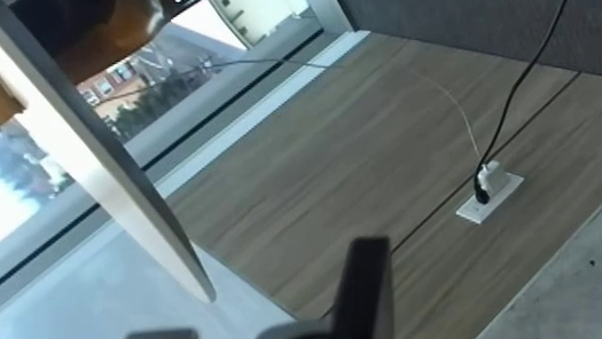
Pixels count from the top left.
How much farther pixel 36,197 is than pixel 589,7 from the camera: 1.14 meters.
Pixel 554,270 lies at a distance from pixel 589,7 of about 1.23 meters.
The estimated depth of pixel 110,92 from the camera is 2.78 meters.
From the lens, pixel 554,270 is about 0.64 meters away.
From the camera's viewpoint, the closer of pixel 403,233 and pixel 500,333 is pixel 500,333.
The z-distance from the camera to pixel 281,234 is 2.11 meters.
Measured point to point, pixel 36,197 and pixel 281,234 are 1.07 meters apart.
